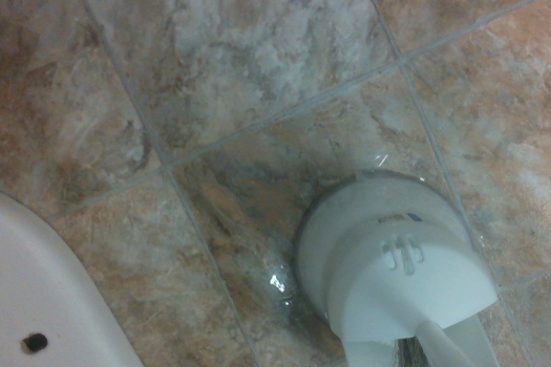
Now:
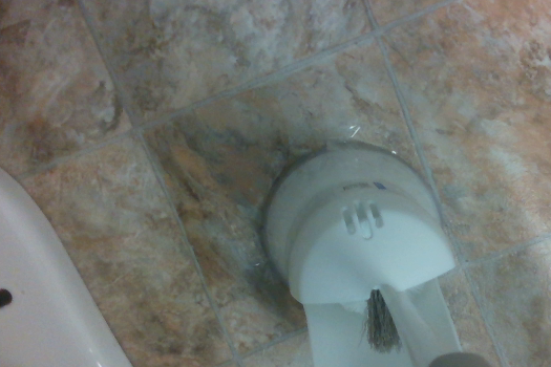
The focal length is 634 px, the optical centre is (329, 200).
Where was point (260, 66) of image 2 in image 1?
[286, 99]
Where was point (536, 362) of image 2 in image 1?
out of view
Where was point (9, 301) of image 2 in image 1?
[45, 345]
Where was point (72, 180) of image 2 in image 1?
[103, 220]
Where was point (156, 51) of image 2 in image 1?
[183, 89]
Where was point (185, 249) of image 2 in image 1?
[217, 284]
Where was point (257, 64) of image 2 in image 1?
[283, 97]
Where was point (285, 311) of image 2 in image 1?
[320, 343]
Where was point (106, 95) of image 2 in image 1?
[135, 134]
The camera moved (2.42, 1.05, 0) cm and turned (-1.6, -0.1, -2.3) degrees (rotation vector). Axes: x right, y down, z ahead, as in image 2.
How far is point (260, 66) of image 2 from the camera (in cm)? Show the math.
In image 1: (286, 99)
Lens distortion: small
Corrected for the turn = (286, 99) rotated by (1.6, 0.1, 2.3) degrees = (291, 79)
Shift in x = 291 - 260 = 31 px
Pixels from centre = 291 - 329 = -38 px
Depth = (focal length · move right - pixels from centre · move ahead) / shift = (634 · 2.42 - (-38) · 0) / 31 = (1534.28 - 0) / 31 = 1534.28 / 31 = 49.5 cm
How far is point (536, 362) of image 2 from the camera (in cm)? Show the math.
In image 1: out of view, so can't triangulate
Estimated depth ≈ 52.9 cm
